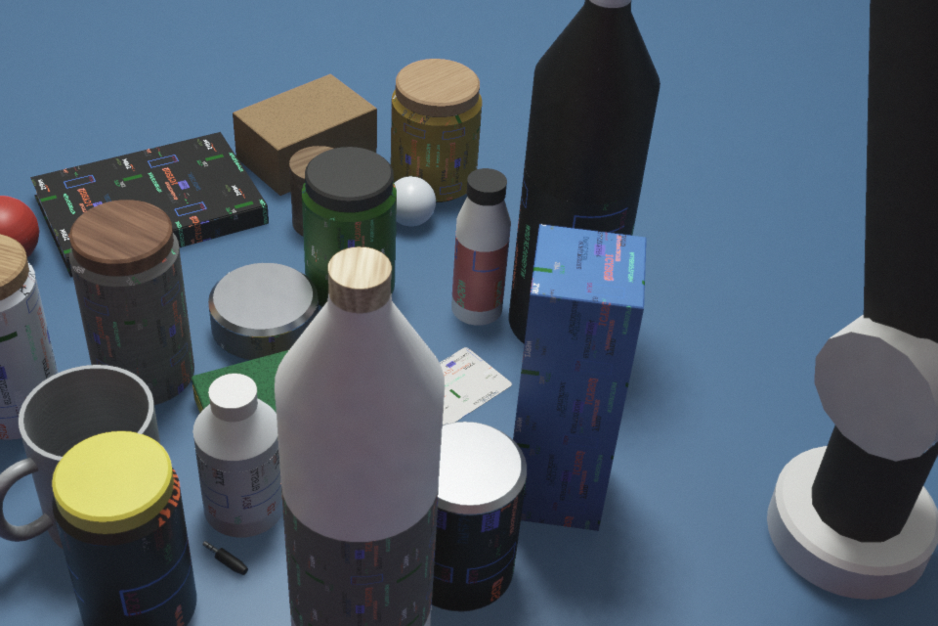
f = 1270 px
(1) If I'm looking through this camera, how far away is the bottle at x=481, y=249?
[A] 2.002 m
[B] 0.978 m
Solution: B
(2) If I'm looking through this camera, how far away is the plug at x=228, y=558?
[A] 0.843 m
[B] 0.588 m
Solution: A
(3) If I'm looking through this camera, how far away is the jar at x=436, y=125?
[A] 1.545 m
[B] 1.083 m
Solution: B
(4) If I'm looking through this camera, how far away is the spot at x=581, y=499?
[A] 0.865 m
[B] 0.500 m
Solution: A
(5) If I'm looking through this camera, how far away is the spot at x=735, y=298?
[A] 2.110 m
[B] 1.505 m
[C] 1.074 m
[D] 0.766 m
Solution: C
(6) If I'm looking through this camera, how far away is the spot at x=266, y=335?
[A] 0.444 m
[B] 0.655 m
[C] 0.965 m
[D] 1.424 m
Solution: C
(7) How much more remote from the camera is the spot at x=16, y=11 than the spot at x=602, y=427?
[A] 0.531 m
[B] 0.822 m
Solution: A
